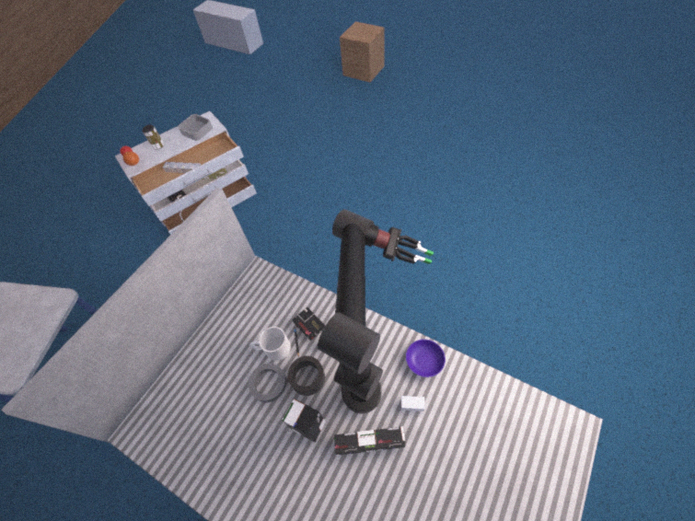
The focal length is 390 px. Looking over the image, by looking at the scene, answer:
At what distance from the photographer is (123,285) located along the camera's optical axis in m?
1.024

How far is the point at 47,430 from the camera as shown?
179.6 cm

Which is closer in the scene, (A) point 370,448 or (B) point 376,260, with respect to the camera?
(A) point 370,448

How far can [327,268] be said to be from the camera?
2.159 m

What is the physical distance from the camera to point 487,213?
7.485 ft

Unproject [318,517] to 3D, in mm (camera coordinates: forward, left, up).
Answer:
(995, 75, -652)

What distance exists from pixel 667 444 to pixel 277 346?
1.608 m

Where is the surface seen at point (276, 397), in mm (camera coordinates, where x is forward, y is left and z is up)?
(1153, 208, -402)

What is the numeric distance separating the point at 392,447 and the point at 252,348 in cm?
50.5

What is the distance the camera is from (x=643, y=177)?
2.337 meters

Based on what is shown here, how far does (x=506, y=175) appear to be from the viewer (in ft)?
7.977

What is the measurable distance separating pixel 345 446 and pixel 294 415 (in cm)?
16.7

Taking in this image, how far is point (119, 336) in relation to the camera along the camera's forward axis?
105.7cm

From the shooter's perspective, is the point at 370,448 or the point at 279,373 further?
the point at 279,373

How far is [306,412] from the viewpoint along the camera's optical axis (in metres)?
1.014

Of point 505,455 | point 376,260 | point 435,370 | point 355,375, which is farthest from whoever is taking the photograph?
point 376,260

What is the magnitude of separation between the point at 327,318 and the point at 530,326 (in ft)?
3.686
